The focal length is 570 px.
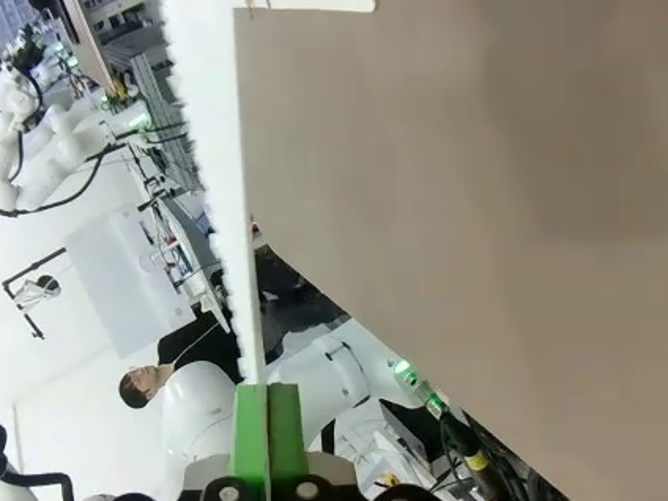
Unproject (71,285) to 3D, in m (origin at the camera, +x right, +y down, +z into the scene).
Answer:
(-1.276, 0.161, 2.582)

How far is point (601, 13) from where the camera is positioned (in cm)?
19.1

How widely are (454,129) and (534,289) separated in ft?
0.34

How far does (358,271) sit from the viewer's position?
566mm

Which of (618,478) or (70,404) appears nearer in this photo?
(618,478)

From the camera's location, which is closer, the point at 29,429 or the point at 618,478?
the point at 618,478

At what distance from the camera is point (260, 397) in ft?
0.43

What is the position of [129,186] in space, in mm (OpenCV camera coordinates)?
(-942, -304, 2529)

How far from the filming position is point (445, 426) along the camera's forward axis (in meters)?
0.80

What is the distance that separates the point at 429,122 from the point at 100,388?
2.94 meters

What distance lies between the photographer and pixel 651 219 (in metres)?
0.22

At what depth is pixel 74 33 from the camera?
7.115 feet

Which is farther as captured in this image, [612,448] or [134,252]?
[134,252]

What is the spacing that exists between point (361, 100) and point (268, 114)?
20.0 centimetres

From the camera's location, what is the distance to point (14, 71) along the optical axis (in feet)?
6.50

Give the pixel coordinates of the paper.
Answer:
[207, 100]

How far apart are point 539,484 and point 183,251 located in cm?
196.3

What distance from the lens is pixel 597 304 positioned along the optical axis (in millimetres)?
277
